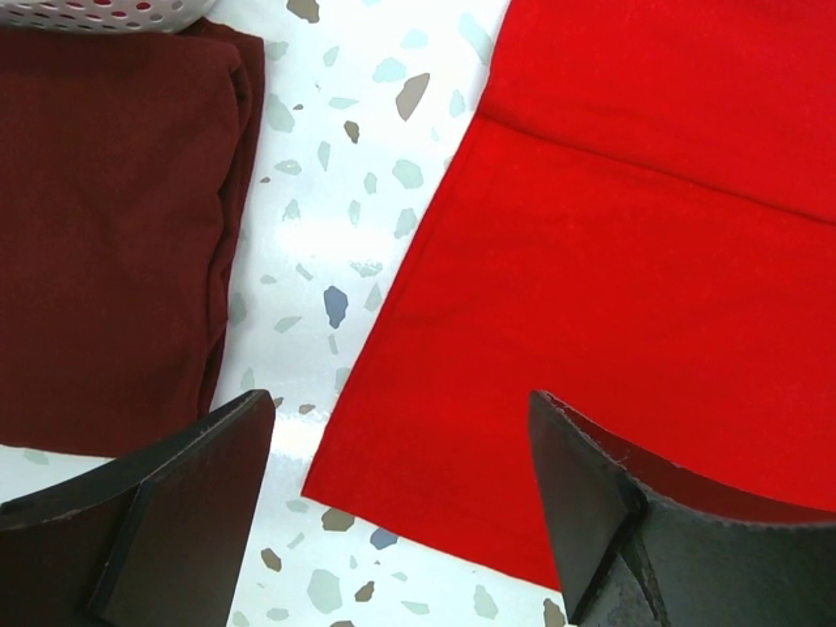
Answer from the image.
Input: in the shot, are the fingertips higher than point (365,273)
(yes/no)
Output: no
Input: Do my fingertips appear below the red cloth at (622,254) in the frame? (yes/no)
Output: yes
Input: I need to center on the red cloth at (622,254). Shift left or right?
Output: right
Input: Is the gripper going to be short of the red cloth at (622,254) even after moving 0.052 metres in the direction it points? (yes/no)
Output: yes
